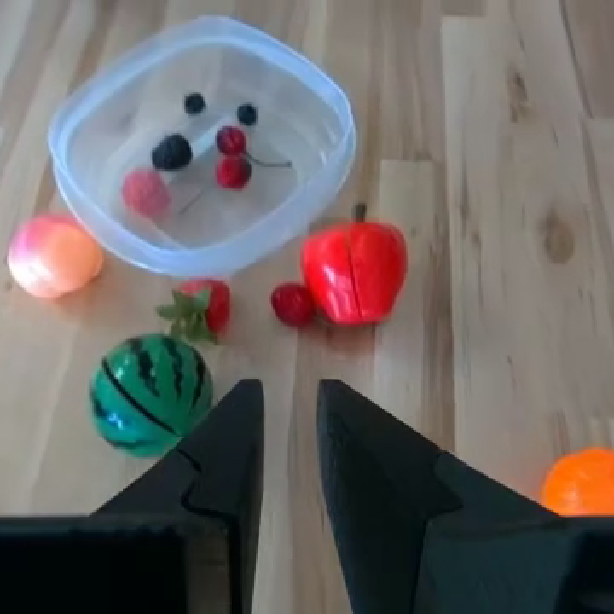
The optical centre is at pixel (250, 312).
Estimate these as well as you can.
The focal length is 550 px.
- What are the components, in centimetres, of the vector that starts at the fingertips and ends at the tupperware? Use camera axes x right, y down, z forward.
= -3.5, -21.5, 31.6
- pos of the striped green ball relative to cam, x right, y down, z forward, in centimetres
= -4.5, 3.0, 25.8
